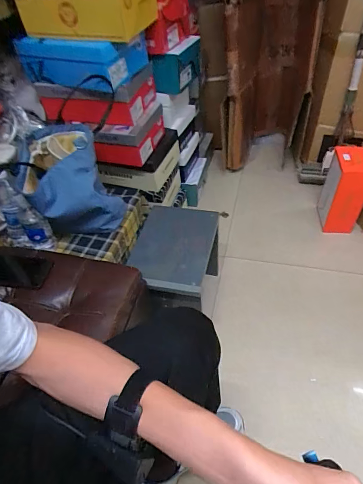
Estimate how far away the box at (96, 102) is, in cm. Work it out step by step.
Endpoints: (44, 111), (156, 92)
Actual size ≈ 36.1 cm
Size in the image = √((156 − 44)² + (111 − 92)²) = 114 px
Focal length ≈ 330 px
Depth = focal length × actual size ÷ size in the image = 330 × 36.1 ÷ 114 = 104.5 cm
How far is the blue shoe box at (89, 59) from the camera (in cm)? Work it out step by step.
Endpoints: (21, 65), (149, 61)
Actual size ≈ 37.6 cm
Size in the image = √((149 − 21)² + (65 − 61)²) = 128 px
Depth = focal length × actual size ÷ size in the image = 330 × 37.6 ÷ 128 = 96.9 cm
